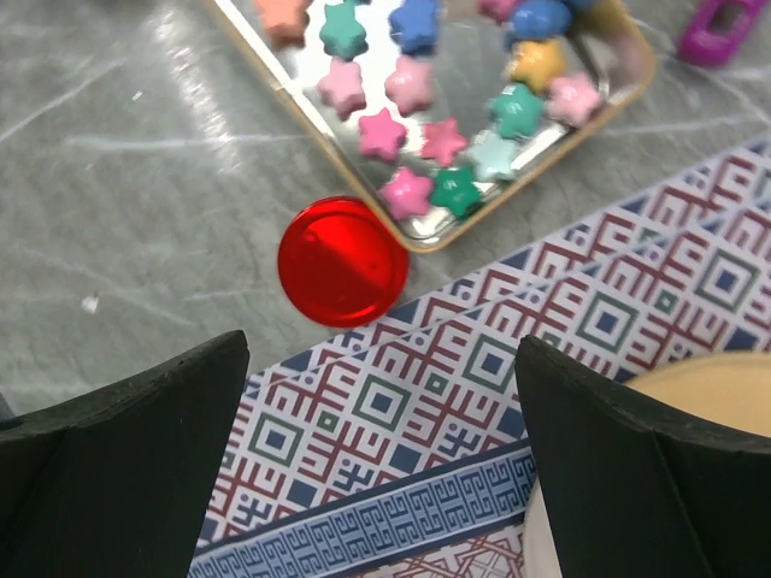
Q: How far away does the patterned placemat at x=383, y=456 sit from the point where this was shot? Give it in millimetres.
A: roughly 259 mm
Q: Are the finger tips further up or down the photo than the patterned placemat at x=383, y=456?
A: up
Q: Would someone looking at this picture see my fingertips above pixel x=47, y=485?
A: yes
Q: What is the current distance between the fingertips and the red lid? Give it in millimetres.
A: roughly 84 mm
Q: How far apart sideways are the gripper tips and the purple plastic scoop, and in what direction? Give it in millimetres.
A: 145 mm to the right
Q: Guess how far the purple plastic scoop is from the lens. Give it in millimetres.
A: roughly 203 mm
